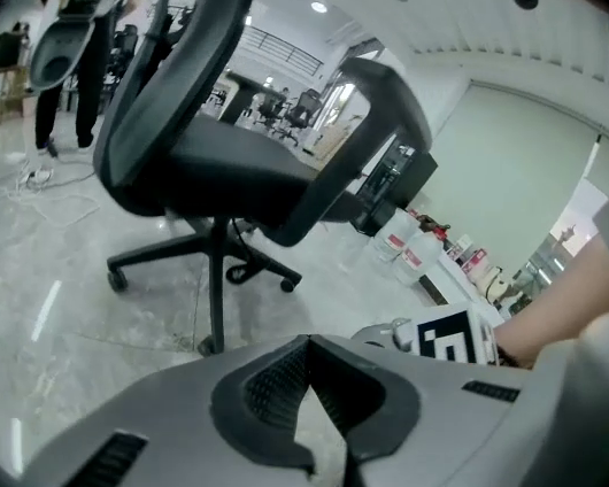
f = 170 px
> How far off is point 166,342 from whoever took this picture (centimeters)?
34.9
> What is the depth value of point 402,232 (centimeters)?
140.1
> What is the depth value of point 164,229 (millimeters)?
615
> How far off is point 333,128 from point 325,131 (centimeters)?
19.6
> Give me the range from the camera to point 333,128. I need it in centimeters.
318.1
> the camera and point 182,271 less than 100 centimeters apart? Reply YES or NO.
YES
